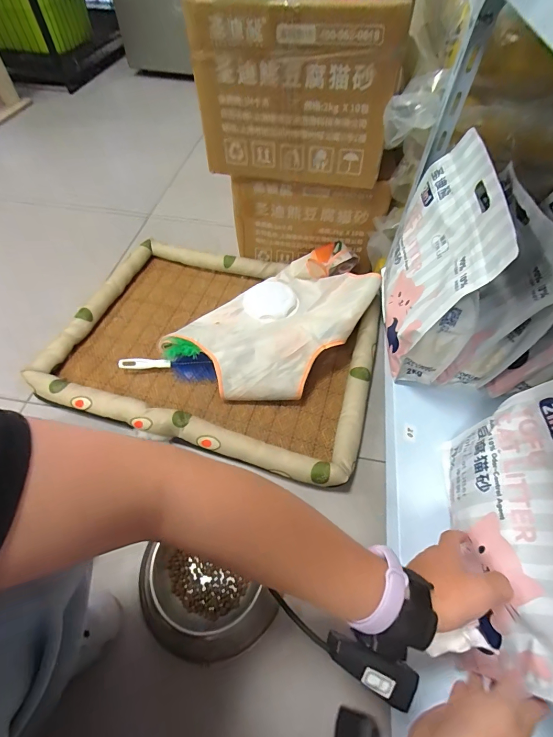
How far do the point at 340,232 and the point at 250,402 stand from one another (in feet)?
1.351

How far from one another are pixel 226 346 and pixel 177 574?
14.36 inches

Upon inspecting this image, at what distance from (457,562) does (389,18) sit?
25.27 inches

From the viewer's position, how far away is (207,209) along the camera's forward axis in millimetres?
938

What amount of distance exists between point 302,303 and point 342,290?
0.086 metres

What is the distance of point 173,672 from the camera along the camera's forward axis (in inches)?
18.03

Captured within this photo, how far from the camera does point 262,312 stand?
2.320ft

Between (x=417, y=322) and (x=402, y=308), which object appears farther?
(x=402, y=308)

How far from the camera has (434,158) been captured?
0.542 meters

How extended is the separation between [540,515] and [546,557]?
38mm

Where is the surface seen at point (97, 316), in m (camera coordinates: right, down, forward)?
(-0.386, -0.113, 0.752)

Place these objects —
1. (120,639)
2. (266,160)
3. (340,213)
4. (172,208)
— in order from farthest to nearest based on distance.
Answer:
1. (172,208)
2. (340,213)
3. (266,160)
4. (120,639)

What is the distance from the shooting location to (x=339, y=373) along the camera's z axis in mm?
685

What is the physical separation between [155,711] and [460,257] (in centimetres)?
69.9

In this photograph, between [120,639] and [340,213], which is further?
[340,213]

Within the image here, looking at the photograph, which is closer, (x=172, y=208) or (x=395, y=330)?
(x=395, y=330)

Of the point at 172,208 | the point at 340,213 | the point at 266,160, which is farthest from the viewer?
the point at 172,208

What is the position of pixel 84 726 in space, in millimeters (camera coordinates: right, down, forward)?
(-243, 453, 440)

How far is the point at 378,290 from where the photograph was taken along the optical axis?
0.691 metres

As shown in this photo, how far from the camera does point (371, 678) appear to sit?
0.276m

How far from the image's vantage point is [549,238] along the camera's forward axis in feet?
1.353

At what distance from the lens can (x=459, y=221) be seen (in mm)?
470

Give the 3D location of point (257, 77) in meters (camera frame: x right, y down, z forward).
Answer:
(-0.029, -0.435, 0.520)
